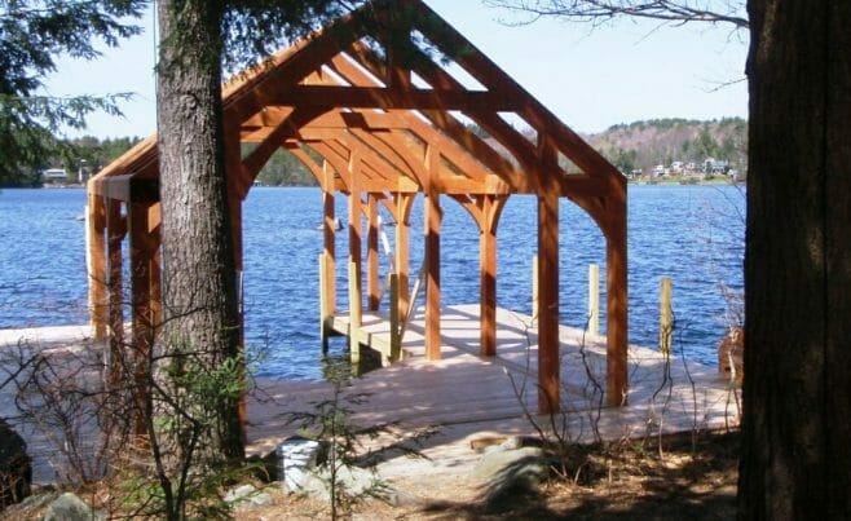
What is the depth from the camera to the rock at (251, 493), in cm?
586.5
